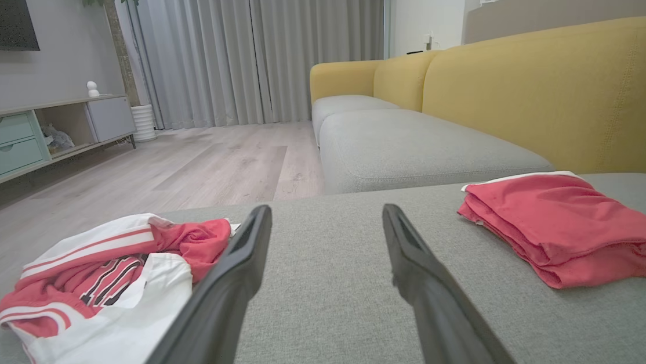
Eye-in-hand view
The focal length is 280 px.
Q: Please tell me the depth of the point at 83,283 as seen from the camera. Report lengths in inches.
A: 10.1 inches from the camera.
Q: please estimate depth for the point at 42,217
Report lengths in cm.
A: Depth: 134.3 centimetres.
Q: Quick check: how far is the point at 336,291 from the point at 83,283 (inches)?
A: Estimated: 9.4 inches.
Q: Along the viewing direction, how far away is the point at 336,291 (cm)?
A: The point at 336,291 sits about 25.7 centimetres away.
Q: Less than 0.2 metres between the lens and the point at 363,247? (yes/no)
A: no
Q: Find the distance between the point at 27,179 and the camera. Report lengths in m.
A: Approximately 1.943 metres.
